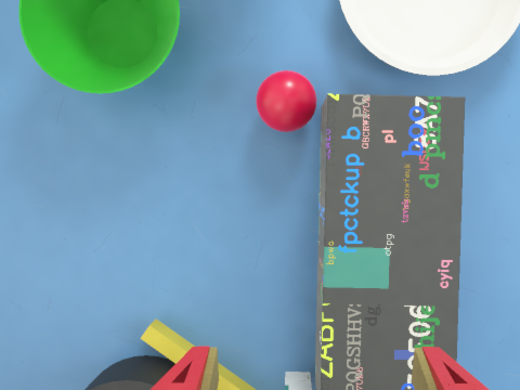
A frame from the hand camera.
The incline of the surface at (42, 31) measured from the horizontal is 65°.
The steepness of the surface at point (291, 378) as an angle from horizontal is 90°.
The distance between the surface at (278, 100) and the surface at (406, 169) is 0.090m.
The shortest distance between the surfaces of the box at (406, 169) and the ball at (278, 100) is 0.004m.
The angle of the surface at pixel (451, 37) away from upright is 90°.
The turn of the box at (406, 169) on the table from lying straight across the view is 89°.
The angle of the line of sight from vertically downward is 3°.
